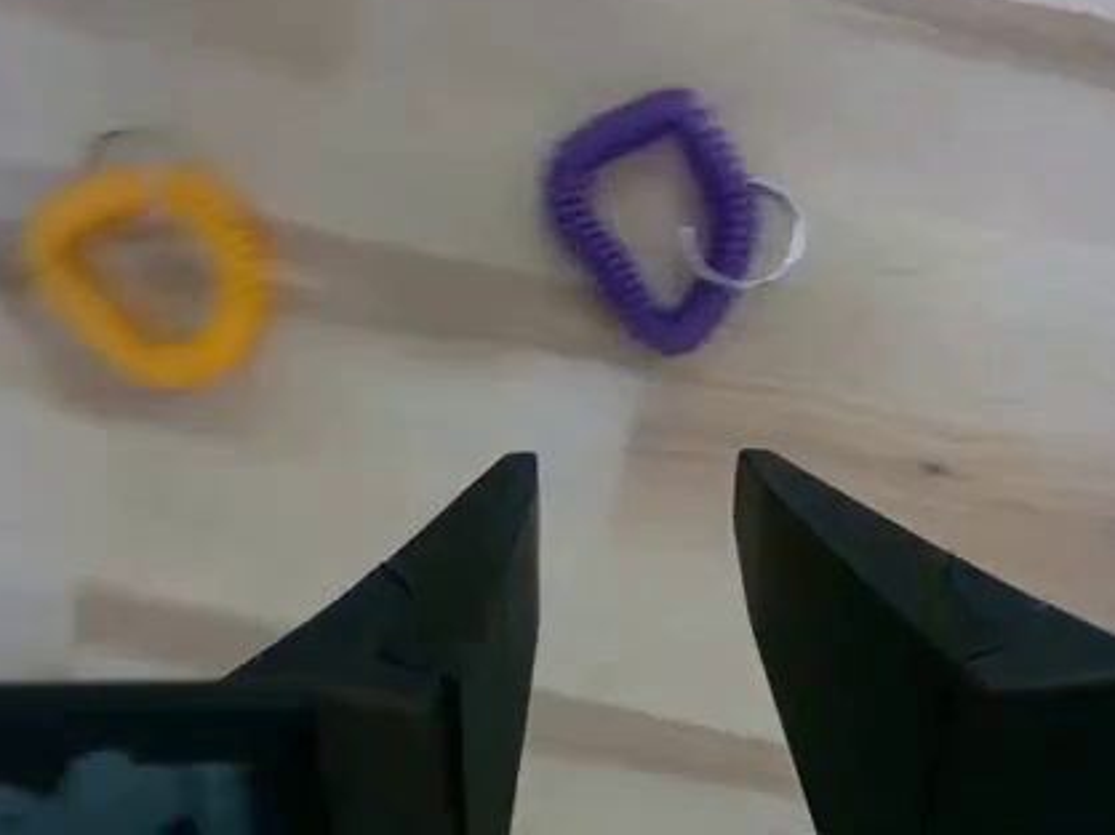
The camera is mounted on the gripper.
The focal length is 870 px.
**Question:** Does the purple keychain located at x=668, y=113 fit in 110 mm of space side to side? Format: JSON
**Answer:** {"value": true}

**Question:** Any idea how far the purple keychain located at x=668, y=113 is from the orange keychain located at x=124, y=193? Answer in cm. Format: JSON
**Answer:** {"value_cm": 12.3}

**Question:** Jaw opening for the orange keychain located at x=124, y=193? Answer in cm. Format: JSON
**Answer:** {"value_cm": 5.5}

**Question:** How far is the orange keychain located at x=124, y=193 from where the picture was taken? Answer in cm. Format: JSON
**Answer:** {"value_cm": 19.4}

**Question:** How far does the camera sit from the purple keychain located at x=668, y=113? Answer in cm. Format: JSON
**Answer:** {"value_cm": 17.9}

